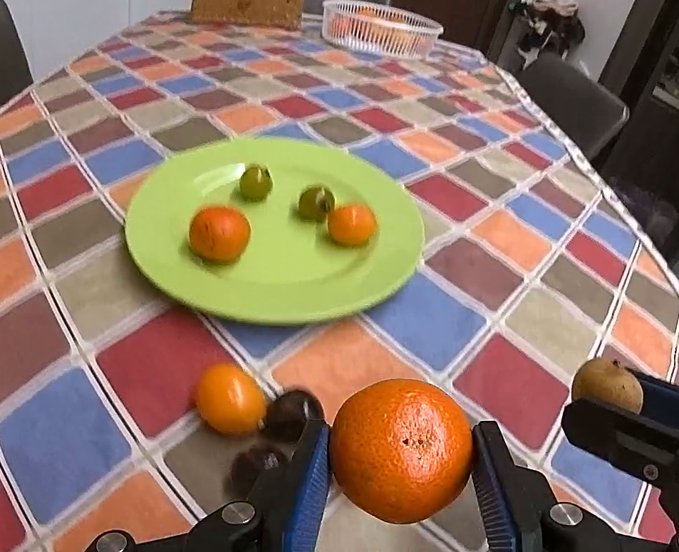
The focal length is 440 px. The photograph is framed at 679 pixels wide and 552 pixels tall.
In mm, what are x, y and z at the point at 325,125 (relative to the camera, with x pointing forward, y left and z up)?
(482, 20, 172)

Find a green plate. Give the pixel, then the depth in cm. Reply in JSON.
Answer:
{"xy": [278, 293], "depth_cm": 26.4}

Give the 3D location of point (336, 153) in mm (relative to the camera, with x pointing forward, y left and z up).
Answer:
(392, 5, 112)

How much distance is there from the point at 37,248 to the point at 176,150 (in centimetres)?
17.0

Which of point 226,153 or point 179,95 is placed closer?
point 226,153

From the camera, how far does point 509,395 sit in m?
0.248

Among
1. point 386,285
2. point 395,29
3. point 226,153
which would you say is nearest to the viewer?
point 386,285

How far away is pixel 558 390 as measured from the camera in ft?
0.844

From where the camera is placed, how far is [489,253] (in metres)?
0.354

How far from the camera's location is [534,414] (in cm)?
24.0

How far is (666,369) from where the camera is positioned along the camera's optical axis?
0.291 metres

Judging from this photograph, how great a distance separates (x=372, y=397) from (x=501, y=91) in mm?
847

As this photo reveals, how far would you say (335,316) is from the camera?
249mm

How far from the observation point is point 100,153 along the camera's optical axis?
37.9cm

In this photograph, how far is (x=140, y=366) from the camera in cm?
22.4

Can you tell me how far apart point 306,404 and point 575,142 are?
67.0cm

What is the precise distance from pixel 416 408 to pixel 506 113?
0.697 metres

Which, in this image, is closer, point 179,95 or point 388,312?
point 388,312
